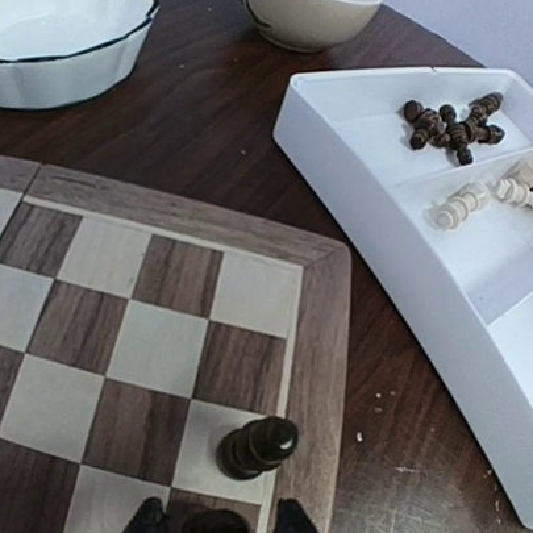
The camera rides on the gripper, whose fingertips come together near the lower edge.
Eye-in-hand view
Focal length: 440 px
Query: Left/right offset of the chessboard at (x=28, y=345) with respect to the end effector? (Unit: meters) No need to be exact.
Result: Looks like 0.07 m to the left.
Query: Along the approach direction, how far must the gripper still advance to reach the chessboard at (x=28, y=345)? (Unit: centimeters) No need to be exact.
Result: Still 6 cm.
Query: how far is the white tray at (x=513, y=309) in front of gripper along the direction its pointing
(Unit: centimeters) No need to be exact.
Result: Close to 13 cm.
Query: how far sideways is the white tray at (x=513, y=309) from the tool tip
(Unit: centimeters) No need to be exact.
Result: Roughly 17 cm to the right.
